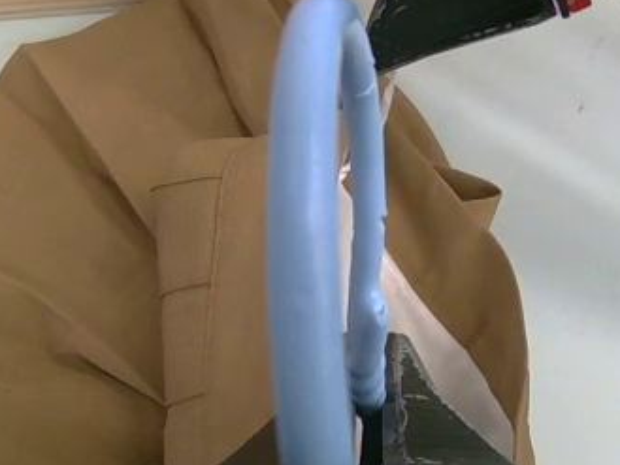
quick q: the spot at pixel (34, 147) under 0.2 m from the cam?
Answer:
no
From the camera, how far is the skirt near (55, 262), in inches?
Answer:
13.6 in
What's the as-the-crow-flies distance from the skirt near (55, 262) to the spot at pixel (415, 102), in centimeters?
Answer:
21.9 cm
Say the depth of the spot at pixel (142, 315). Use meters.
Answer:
0.334 m
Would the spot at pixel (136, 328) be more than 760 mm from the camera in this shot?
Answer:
no
